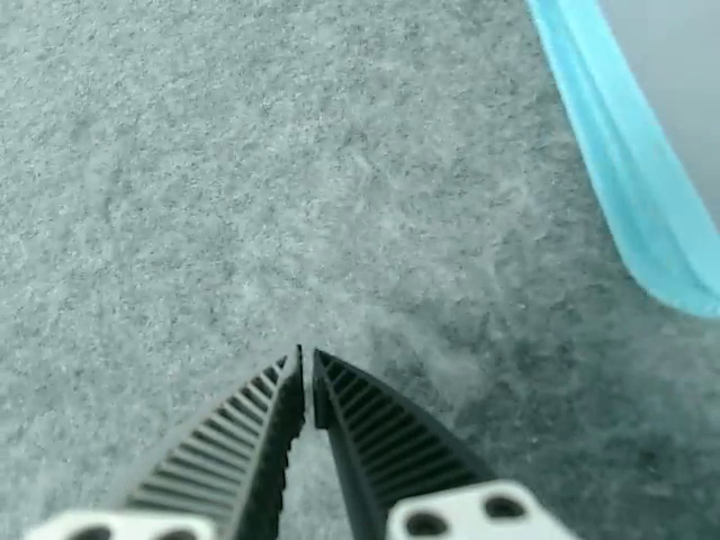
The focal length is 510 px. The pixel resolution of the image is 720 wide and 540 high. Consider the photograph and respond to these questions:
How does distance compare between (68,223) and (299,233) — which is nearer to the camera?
(299,233)

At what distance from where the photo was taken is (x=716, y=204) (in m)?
0.155

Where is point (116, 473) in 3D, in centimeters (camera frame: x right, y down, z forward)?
(-8.7, 7.3, 18.4)

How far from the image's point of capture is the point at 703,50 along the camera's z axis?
6.88 inches

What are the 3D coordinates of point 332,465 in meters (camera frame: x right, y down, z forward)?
(-0.008, 0.061, 0.161)

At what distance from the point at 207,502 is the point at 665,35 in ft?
0.679

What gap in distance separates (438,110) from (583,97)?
2.05 inches

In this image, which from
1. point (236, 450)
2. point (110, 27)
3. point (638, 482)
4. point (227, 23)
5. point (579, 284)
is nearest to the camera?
point (236, 450)

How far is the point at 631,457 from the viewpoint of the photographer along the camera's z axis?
137mm

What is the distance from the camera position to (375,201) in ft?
0.633

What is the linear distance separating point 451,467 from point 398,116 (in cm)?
15.4

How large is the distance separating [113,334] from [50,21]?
0.233 m

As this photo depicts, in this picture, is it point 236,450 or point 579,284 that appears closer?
point 236,450

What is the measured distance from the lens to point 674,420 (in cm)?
13.7

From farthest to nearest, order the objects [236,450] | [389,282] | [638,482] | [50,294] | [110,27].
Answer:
1. [110,27]
2. [50,294]
3. [389,282]
4. [638,482]
5. [236,450]

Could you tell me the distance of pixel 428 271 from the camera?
0.576 ft

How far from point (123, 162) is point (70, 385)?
4.20 inches

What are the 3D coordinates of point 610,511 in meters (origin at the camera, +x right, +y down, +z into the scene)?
(0.066, 0.063, 0.134)

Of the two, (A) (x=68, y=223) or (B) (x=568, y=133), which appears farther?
(A) (x=68, y=223)

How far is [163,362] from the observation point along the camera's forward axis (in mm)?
195

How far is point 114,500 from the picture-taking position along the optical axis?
0.076 m

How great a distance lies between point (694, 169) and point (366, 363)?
0.122 meters

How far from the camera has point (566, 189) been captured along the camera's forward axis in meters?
0.171
